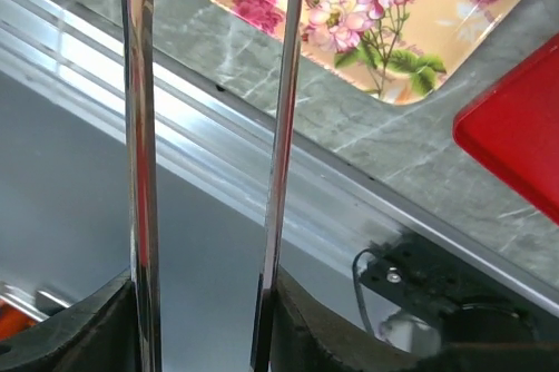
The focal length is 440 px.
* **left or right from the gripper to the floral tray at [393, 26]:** right
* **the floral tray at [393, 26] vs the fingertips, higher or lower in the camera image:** higher
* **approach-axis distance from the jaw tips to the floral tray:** 6.0 in
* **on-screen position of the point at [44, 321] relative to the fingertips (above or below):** below
